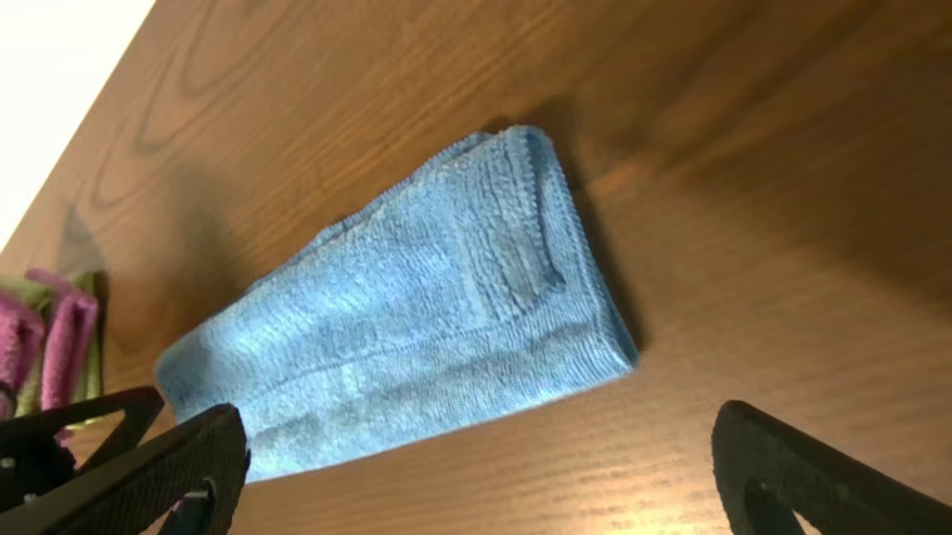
(1) Given the gripper's current pointing direction, how far ahead of the fingertips is the cloth seen at [435, 321]? Tell me briefly.
Solution: 10.8 centimetres forward.
(2) Which side of the fingers is the cloth seen at [435, 321] on, and how far over? Tell me briefly.
Solution: 1.6 centimetres left to line up with the cloth seen at [435, 321].
